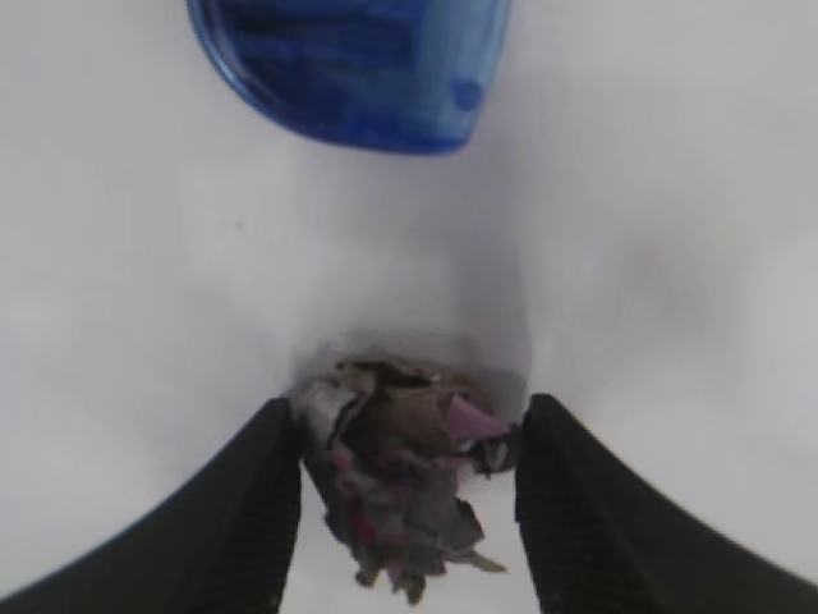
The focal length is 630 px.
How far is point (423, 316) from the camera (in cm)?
11.7
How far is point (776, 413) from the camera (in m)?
0.131
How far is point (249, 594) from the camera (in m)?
0.084
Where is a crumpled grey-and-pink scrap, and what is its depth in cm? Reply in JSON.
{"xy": [408, 494], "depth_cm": 10.2}
